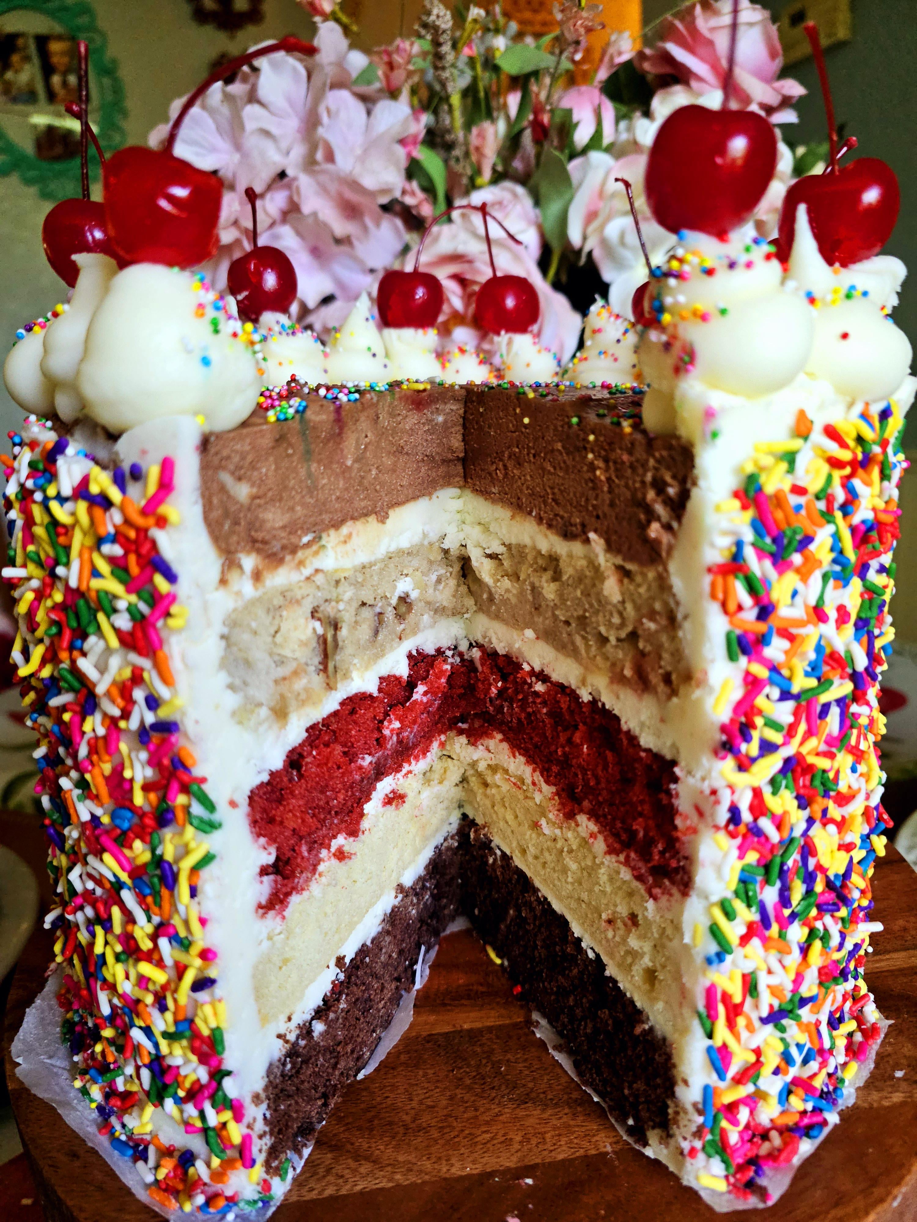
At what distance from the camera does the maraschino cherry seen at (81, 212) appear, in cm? 21.2 centimeters
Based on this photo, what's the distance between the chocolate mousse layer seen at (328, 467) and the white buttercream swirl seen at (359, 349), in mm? 78 millimeters
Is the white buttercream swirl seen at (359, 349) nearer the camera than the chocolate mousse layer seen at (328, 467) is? no
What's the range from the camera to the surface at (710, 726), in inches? 7.8 inches
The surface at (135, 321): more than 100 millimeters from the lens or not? yes
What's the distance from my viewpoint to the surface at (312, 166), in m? 0.303 meters
